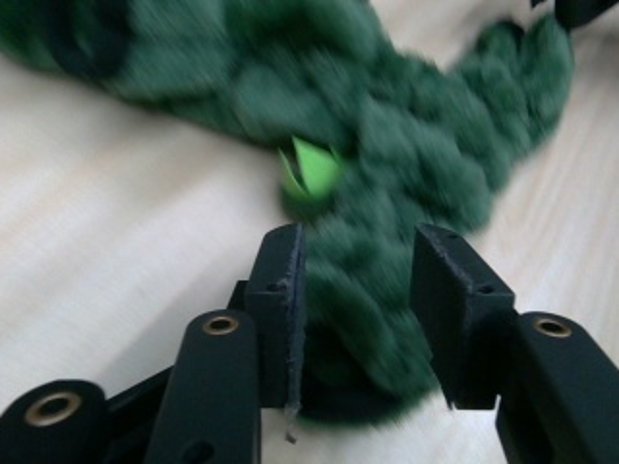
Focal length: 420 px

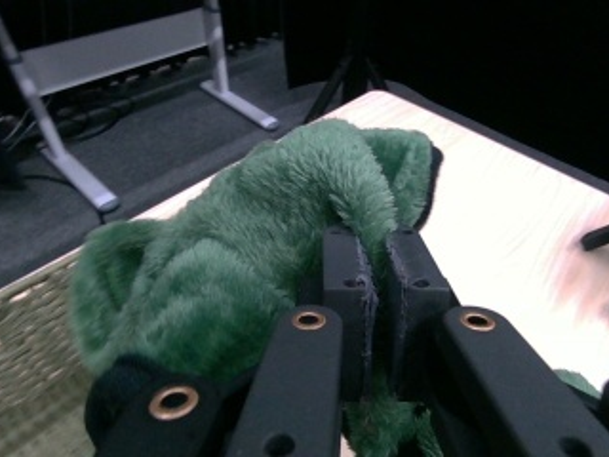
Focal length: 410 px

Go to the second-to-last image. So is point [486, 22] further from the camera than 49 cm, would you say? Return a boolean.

false

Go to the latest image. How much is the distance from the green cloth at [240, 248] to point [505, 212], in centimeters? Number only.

49.3

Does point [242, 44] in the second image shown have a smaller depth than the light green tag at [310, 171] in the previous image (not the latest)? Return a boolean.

false

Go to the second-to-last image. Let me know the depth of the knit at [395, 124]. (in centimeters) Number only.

16.3

